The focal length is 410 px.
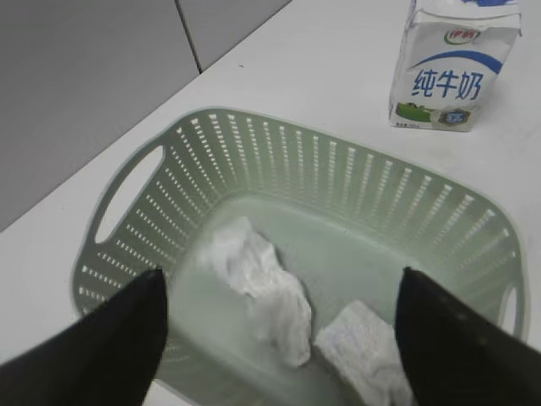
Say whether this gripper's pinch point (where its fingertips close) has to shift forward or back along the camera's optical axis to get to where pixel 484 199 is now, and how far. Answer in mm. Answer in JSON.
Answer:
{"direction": "forward", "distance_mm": 94}

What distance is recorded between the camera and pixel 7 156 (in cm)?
30.3

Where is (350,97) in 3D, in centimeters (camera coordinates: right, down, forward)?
(7.0, -8.3, 37.3)

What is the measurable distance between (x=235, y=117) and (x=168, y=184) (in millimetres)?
63

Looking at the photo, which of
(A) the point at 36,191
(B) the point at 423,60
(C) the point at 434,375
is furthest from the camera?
(A) the point at 36,191

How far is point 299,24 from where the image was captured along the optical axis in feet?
1.390

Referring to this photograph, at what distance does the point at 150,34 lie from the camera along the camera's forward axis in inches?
13.12

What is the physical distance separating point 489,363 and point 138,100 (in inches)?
13.72

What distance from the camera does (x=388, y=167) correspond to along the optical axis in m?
0.241

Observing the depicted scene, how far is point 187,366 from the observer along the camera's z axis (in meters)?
0.232

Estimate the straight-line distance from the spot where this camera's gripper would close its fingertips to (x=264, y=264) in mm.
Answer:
175

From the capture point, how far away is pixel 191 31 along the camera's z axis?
0.365 m

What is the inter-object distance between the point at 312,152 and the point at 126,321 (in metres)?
0.189

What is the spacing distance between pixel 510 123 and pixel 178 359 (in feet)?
1.012

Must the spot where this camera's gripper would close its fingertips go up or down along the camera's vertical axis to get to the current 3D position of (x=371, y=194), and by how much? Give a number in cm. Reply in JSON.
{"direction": "up", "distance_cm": 3.0}

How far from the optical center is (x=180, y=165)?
0.908ft

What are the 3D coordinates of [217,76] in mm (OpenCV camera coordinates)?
(-53, -110, 400)

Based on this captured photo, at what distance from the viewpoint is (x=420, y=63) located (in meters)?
0.290

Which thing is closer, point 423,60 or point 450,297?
point 450,297

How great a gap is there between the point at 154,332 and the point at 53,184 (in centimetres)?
28.9

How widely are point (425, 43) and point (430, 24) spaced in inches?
0.56

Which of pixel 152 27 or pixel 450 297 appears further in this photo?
pixel 152 27

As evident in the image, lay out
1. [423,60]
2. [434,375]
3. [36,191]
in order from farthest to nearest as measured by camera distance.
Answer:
1. [36,191]
2. [423,60]
3. [434,375]

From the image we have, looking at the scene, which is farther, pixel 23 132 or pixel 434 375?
pixel 23 132

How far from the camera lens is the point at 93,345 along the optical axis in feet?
0.260

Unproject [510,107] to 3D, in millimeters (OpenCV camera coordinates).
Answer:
(199, -69, 349)

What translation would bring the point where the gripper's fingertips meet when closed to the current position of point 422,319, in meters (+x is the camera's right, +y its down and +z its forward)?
(0.034, -0.002, -0.020)
